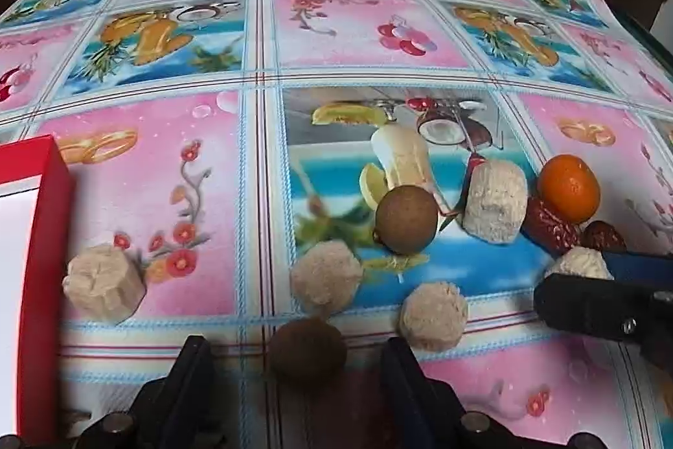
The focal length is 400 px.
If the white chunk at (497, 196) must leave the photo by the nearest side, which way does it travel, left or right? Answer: right
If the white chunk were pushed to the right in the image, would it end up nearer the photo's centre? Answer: no
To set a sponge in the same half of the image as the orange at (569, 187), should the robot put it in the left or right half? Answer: right
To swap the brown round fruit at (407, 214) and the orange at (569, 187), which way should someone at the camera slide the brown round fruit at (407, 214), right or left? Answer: right
